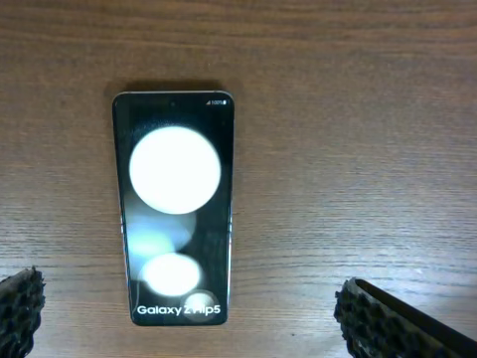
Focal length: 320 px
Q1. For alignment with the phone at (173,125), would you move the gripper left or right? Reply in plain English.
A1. It's left for the phone at (173,125).

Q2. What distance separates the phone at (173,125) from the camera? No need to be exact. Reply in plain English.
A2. I'd estimate 19 cm.

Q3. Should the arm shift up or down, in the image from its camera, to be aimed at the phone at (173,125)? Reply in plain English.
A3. Head up to aim at the phone at (173,125).

